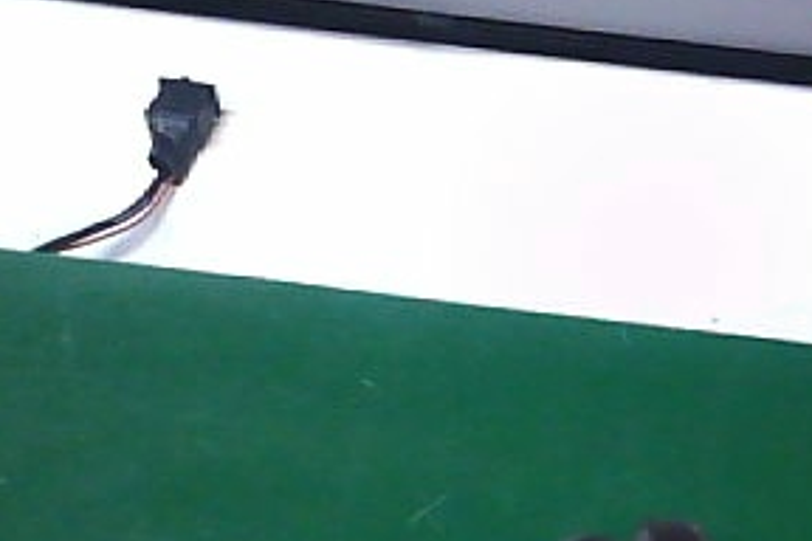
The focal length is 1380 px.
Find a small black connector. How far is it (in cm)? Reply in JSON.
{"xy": [184, 111], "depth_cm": 49.3}
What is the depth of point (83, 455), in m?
0.34
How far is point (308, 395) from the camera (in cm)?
35.3
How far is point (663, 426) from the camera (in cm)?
35.2
